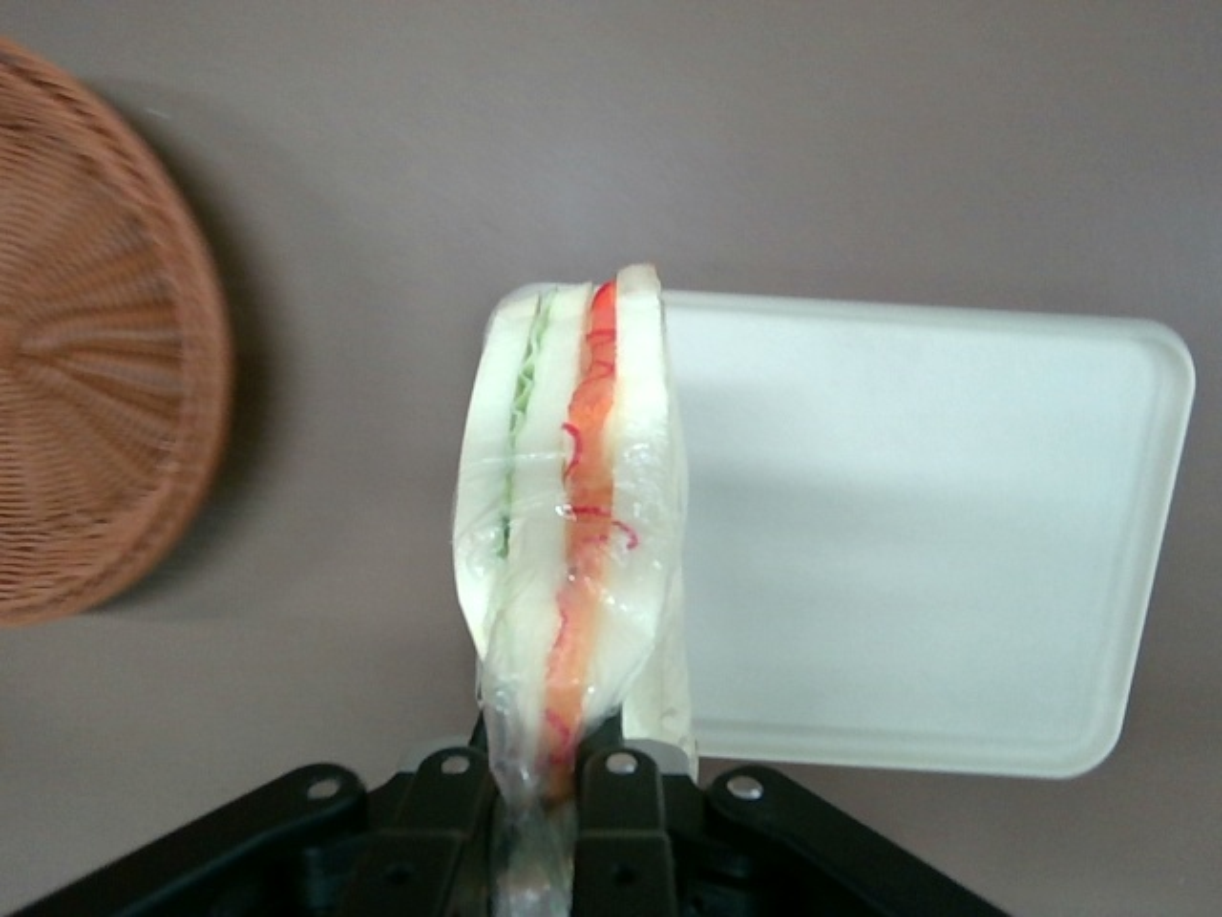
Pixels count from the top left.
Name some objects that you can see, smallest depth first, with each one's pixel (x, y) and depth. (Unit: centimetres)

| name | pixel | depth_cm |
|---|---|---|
| brown wicker basket | [115, 342] | 39.2 |
| white plastic tray | [919, 537] | 41.6 |

